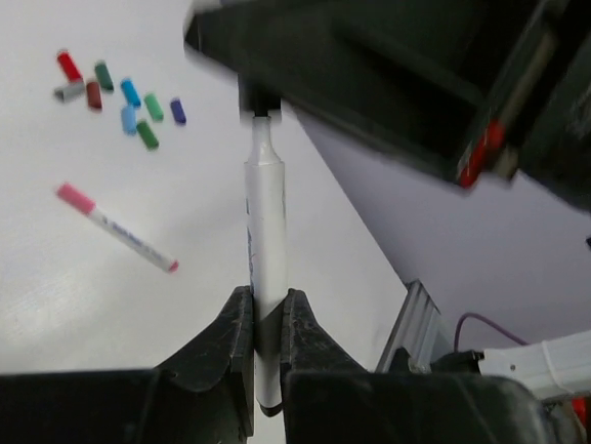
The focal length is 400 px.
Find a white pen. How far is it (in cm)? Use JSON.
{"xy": [74, 197], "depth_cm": 34.0}
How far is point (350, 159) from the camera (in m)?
0.750
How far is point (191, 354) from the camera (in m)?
0.086
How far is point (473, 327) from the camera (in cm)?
79.5
